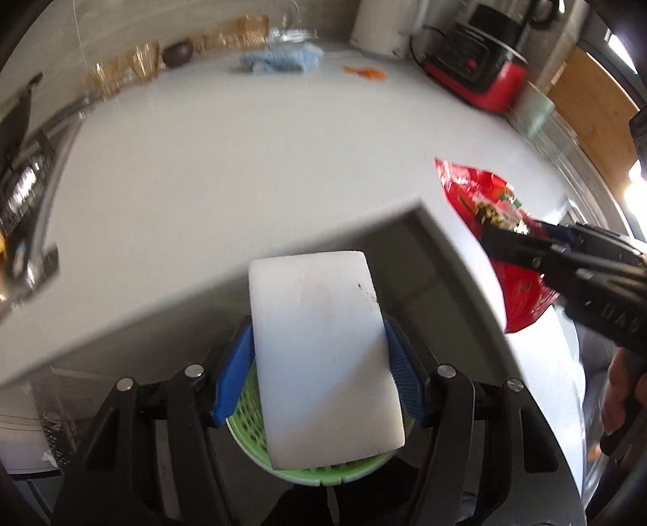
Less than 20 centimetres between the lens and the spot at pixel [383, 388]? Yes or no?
Yes.
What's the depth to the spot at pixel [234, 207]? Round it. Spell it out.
Twenty-one centimetres.
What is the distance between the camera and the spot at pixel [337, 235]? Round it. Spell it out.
Twenty-one centimetres.
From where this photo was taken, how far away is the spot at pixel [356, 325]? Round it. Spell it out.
Ten centimetres.
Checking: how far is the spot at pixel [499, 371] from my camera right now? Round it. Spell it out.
Eighteen centimetres.
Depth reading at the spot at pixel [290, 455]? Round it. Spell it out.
Seven centimetres.
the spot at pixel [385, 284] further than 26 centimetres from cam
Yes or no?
Yes.
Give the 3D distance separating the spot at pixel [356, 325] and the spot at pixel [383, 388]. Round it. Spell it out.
Three centimetres.
